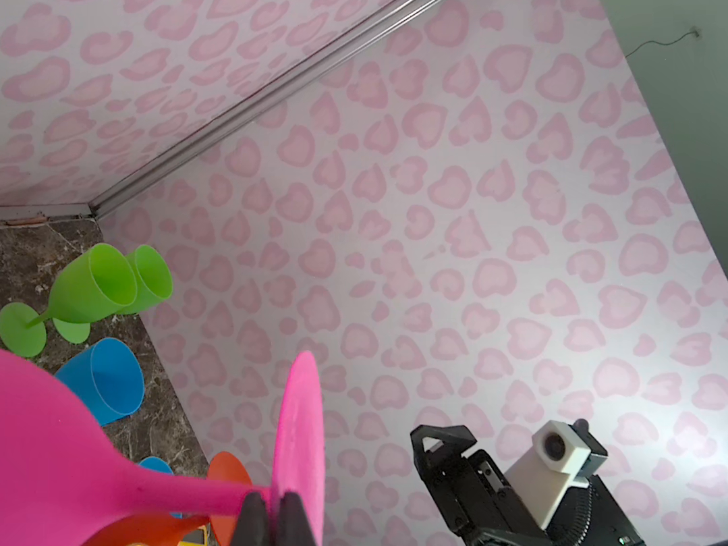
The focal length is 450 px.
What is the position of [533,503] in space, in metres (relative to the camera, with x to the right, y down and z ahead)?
(0.143, 0.191, 0.451)

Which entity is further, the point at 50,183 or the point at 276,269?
the point at 276,269

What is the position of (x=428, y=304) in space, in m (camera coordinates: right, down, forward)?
(0.107, 0.053, 0.886)

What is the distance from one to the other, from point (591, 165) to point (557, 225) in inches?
4.03

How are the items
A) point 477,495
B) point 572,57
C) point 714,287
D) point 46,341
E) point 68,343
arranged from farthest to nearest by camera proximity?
point 714,287 → point 572,57 → point 68,343 → point 46,341 → point 477,495

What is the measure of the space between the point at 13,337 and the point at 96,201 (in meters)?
0.378

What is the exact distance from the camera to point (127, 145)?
2.221 ft

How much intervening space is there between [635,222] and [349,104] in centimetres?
51.1

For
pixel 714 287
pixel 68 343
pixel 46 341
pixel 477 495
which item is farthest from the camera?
pixel 714 287

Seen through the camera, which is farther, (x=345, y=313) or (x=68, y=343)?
(x=345, y=313)

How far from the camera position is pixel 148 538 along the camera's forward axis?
32.8 cm

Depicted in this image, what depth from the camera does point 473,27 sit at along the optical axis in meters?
0.802

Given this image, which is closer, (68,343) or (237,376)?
(68,343)

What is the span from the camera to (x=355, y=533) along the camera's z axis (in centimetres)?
95.7

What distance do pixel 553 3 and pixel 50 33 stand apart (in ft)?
2.469

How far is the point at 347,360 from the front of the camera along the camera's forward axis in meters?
0.905

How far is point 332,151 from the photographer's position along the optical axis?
0.837m

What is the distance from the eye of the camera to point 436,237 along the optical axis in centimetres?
86.6

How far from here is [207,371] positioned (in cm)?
91.0

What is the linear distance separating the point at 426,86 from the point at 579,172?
288 millimetres

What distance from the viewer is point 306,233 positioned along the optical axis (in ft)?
2.834

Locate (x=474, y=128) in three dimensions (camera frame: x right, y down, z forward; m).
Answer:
(0.180, -0.234, 0.833)

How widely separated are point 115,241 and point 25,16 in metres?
0.605
